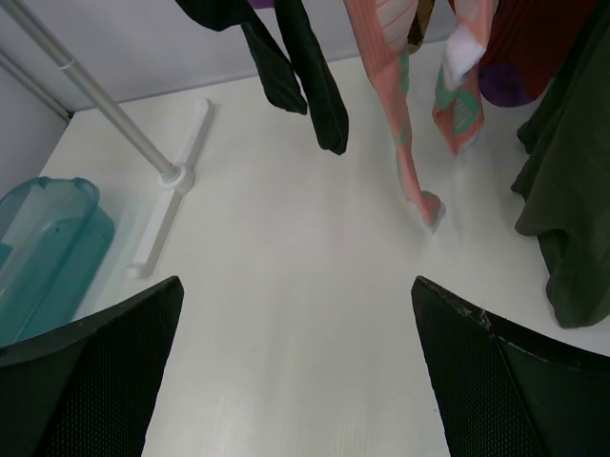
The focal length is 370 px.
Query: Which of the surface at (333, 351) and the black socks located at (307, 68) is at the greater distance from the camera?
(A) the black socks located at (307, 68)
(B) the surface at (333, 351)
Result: B
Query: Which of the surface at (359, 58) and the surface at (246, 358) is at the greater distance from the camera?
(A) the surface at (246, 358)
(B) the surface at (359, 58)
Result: B
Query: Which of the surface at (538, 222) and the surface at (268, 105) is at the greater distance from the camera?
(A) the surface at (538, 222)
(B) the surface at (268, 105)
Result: B
